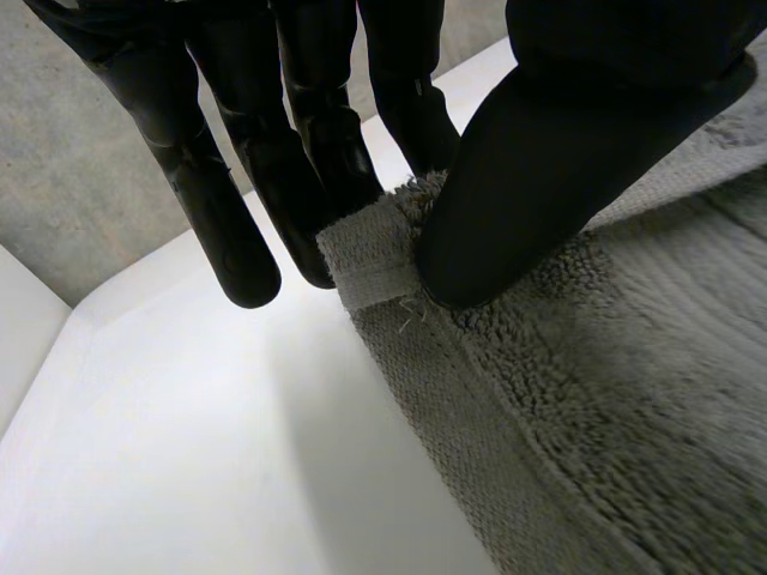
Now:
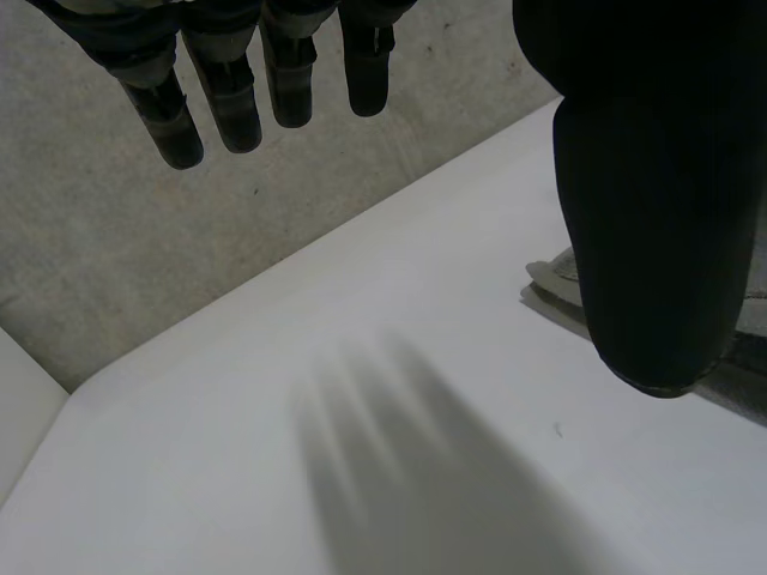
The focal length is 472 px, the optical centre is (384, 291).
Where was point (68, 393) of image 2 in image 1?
[71, 307]
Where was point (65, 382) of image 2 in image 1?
[66, 295]
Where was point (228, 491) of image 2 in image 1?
[292, 409]
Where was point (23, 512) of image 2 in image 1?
[31, 432]
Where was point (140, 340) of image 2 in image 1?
[147, 249]
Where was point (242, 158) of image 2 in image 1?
hidden
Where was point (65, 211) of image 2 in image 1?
[46, 88]
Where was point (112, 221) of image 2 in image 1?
[105, 102]
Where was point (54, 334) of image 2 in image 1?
[48, 240]
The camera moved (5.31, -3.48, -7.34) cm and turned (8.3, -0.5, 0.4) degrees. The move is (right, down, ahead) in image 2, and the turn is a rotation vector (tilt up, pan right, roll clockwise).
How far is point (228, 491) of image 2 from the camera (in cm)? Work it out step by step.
Same point in image 1: (292, 409)
Lens distortion: small
Corrected for the turn = (292, 409) rotated by (-8.3, 0.5, -0.4) degrees = (293, 485)
Parallax in x = 293 - 228 = 65 px
Pixels from centre = 293 - 384 = -91 px
Depth = (focal length * move right - pixels from centre * move ahead) / parallax = (472 * 5.31 - (-91) * (-7.34)) / 65 = (2506.32 - 667.94) / 65 = 1838.38 / 65 = 28.3 cm
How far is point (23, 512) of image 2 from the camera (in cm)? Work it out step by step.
Same point in image 1: (31, 432)
Lens distortion: small
Corrected for the turn = (31, 432) rotated by (-8.3, 0.5, -0.4) degrees = (19, 512)
Parallax in x = 19 - 23 = -4 px, too small to triangulate
Depth by eye: about 39.5 cm
